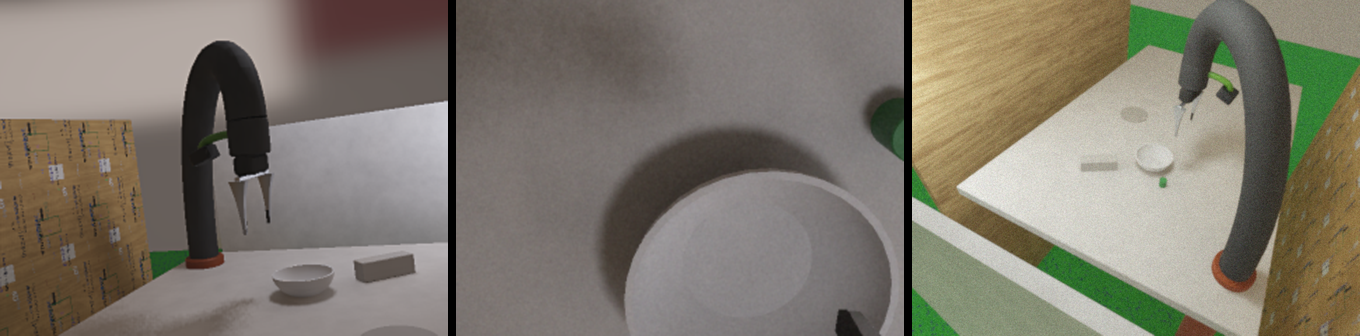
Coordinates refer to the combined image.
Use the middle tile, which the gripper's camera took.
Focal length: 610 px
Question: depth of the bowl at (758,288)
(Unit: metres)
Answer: 0.273 m.

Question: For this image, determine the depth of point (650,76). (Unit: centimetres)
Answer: 24.2 cm.

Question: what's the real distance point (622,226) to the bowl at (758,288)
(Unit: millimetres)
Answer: 67 mm.

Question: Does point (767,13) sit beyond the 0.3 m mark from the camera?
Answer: No.

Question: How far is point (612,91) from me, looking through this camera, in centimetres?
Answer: 24.2 cm.

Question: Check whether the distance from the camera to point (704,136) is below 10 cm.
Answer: No.

